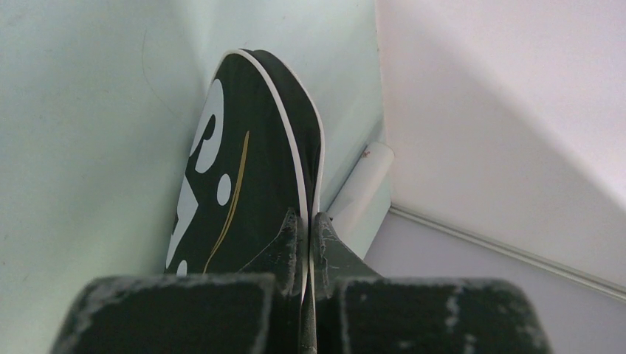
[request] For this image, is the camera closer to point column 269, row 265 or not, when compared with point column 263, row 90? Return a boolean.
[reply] True
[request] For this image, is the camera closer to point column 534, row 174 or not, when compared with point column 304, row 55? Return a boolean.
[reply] False
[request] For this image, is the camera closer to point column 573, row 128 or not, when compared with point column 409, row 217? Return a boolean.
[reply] True
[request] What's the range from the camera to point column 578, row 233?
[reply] 76.5 cm
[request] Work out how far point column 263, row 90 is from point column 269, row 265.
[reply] 10.9 cm
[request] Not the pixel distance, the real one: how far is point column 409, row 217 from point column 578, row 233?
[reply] 46.3 cm
